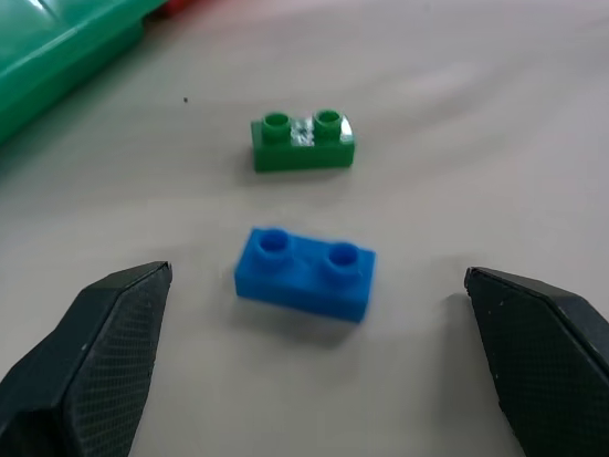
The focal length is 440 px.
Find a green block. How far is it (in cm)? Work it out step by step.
Position in the image: (303, 141)
Edge pixels: (252, 143), (354, 137)
Size in pixels = √((354 - 252)² + (143 - 137)²) = 102 px
Actual size ≈ 3.2 cm
Depth = focal length · actual size / size in pixels = 440 · 3.2 / 102 = 13.8 cm
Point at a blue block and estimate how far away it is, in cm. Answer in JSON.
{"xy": [305, 273], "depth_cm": 10.3}
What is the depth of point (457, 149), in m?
0.15
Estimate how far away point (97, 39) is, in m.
0.15
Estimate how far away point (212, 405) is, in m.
0.09
